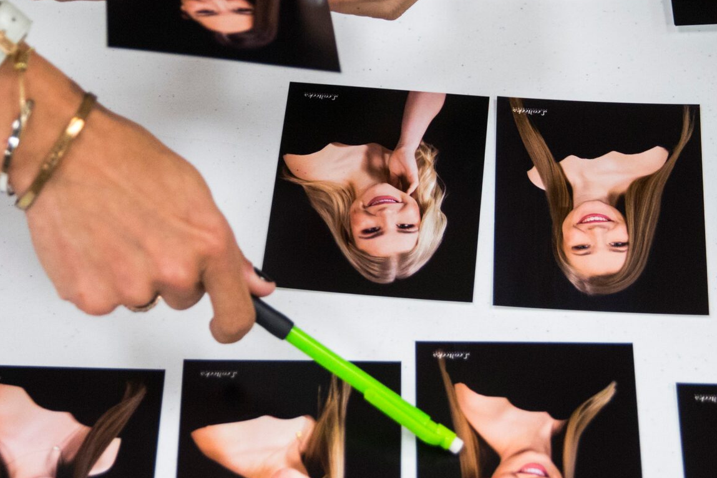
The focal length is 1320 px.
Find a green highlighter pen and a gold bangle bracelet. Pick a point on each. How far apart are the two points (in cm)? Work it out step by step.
Green highlighter pen: at (358, 379), depth ≈ 58.3 cm
Gold bangle bracelet: at (58, 151), depth ≈ 54.0 cm
Offset across the image ≈ 15.8 cm
Depth offset = 58.3 - 54.0 = 4.3 cm
Straight-line distance = sqrt(offset across the image^2 + depth offset^2) = sqrt(15.8^2 + 4.3^2) = 16.4 cm
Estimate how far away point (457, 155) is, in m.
0.653
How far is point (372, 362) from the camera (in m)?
0.607
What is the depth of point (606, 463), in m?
0.589
